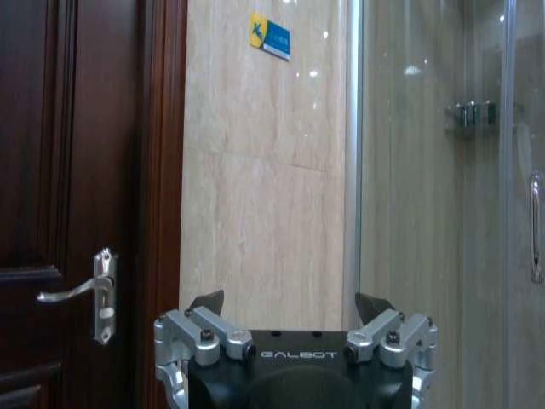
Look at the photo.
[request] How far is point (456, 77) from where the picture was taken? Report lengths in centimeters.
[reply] The range from the camera to point (456, 77) is 116.0cm.
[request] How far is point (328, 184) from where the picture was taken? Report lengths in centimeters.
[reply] The range from the camera to point (328, 184) is 79.9cm.
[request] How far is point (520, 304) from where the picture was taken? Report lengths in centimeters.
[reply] The range from the camera to point (520, 304) is 51.8cm.
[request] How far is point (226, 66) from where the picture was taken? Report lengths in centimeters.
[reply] The range from the camera to point (226, 66) is 63.5cm.
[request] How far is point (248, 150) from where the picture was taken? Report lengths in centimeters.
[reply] The range from the camera to point (248, 150) is 66.0cm.
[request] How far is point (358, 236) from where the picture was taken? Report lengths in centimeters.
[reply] The range from the camera to point (358, 236) is 81.2cm.
